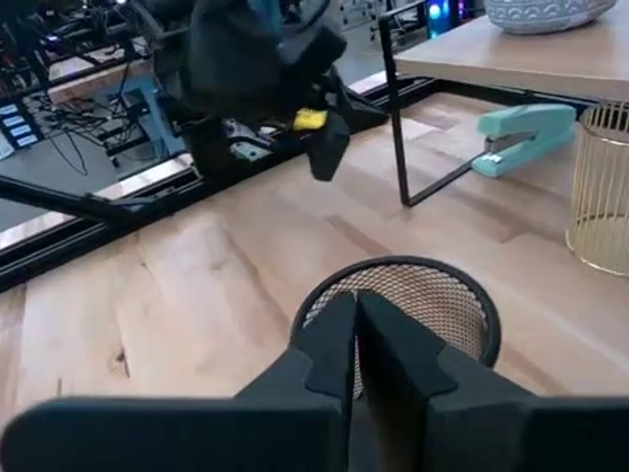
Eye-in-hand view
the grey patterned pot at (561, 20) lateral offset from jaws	0.17 m to the right
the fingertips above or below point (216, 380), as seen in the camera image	above
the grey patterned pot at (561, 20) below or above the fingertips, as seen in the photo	above
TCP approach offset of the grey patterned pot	0.25 m
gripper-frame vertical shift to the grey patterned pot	0.10 m up
